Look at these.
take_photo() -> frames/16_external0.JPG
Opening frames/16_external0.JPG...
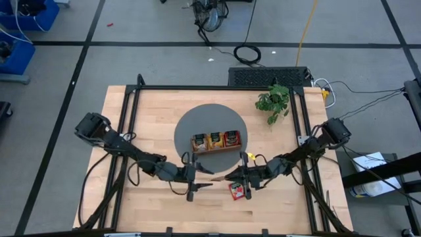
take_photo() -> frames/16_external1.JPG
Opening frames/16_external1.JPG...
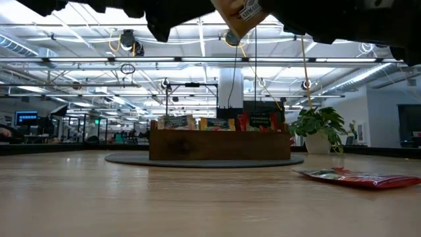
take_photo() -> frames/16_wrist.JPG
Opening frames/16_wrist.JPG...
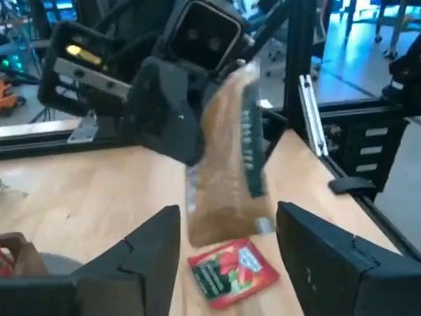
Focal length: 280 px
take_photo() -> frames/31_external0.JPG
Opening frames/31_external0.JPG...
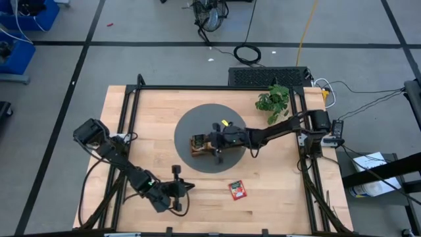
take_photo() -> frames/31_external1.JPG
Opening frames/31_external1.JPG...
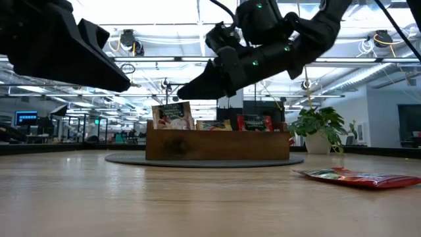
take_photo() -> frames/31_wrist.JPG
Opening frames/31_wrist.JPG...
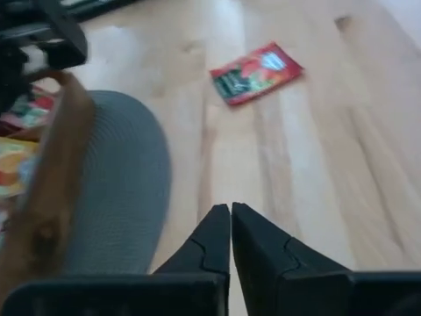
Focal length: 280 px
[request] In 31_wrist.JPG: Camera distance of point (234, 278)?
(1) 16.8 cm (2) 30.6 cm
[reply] 1
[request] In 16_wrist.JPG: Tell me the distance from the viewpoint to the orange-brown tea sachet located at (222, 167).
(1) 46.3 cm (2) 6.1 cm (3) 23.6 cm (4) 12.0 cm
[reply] 4
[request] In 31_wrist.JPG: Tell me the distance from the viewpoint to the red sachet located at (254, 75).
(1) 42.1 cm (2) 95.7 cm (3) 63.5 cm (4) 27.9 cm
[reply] 4
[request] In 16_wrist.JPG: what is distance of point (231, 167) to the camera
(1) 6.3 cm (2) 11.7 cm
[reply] 2
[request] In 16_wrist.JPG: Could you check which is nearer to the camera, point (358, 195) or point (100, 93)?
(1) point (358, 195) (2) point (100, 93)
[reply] 2
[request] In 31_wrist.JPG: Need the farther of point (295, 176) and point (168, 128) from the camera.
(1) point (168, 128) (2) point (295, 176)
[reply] 1
